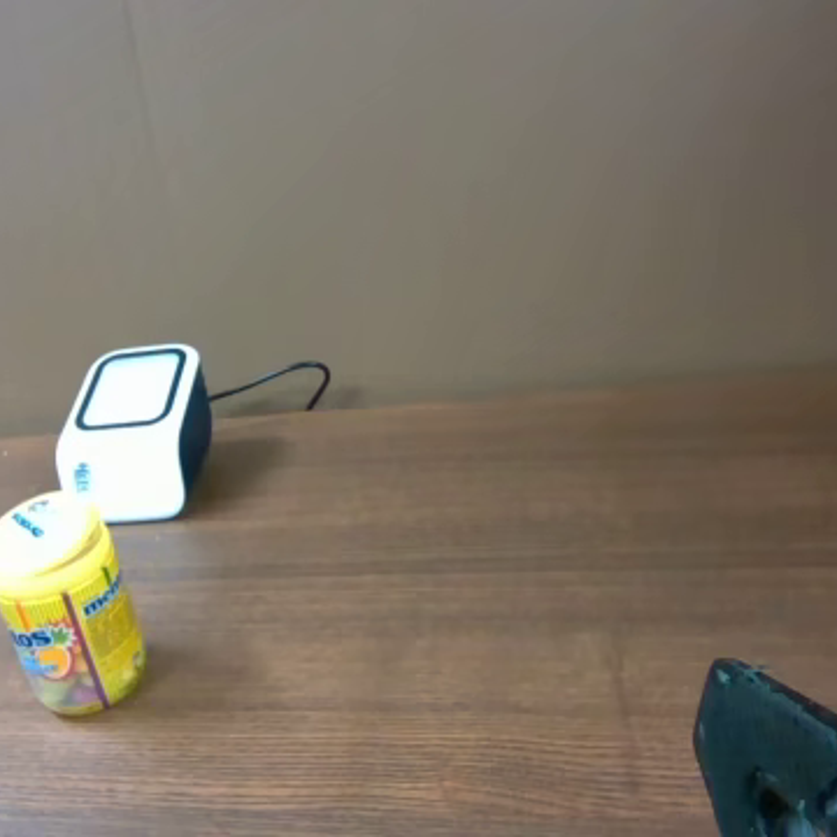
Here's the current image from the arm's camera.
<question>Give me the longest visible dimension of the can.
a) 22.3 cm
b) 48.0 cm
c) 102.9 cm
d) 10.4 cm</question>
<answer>d)</answer>
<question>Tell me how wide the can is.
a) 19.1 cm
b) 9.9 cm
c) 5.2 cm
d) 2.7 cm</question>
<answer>c)</answer>
